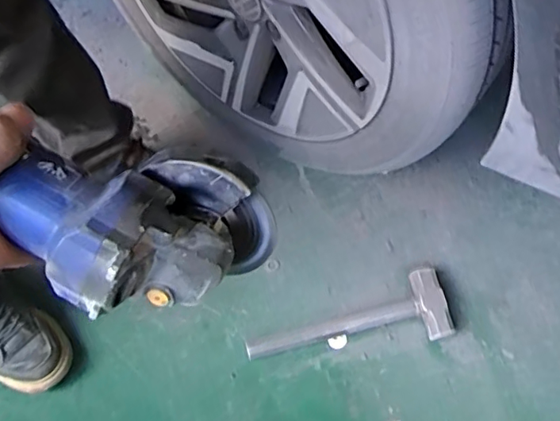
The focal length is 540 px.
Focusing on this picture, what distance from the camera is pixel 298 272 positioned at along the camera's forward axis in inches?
35.53

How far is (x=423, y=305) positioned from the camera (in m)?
0.843

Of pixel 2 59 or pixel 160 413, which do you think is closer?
pixel 2 59

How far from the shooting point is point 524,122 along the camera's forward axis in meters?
0.569

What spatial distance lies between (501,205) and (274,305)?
1.470 ft

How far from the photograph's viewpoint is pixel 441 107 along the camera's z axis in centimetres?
63.0

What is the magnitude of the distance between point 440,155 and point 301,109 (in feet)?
1.092

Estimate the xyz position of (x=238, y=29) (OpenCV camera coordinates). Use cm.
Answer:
(-6.1, -26.5, 79.7)

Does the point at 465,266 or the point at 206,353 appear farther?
the point at 465,266

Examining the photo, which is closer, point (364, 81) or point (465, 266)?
point (364, 81)

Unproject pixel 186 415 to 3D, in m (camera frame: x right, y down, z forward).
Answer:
(-0.137, 0.298, 0.790)

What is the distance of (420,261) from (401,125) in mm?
299

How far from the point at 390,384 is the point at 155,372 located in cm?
35.3

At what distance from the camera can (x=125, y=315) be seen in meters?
0.831

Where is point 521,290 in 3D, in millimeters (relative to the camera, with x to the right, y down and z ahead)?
(399, 132, 897)

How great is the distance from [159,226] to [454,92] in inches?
16.81

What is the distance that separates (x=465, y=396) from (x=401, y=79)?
48.5cm

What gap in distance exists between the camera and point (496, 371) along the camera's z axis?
2.742 ft

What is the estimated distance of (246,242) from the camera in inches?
14.43

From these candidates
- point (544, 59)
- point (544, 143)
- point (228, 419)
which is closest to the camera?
point (544, 59)

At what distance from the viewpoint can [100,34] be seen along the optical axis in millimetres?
1137

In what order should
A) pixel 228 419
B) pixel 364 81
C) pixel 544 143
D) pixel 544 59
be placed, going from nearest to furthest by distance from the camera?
pixel 544 59 → pixel 544 143 → pixel 364 81 → pixel 228 419

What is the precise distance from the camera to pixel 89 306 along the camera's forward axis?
1.022 feet
